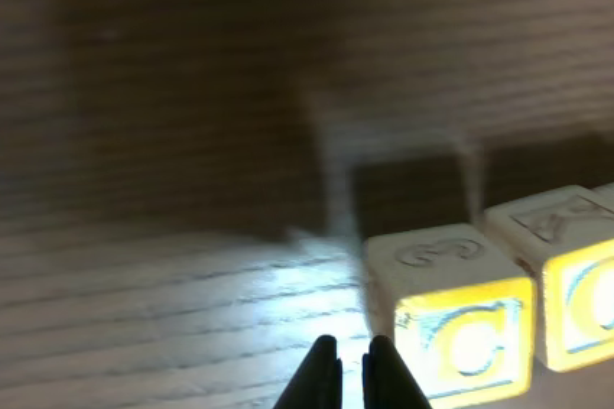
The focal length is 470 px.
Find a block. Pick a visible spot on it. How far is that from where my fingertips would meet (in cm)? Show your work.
Where the fingertips would meet: at (342, 364), depth ≈ 9.5 cm
Block: at (455, 291), depth ≈ 9.5 cm
Forward = object depth - fingertip depth = 9.5 - 9.5 = 0.0 cm
Right of the fingertips ≈ 2.3 cm
Down from the fingertips ≈ -1.5 cm
Distance = √(forward² + right² + down²) = √(0.0² + 2.3² + (-1.5)²) = 2.7 cm
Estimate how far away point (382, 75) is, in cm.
10.9
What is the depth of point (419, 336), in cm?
9.7
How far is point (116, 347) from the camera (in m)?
0.12
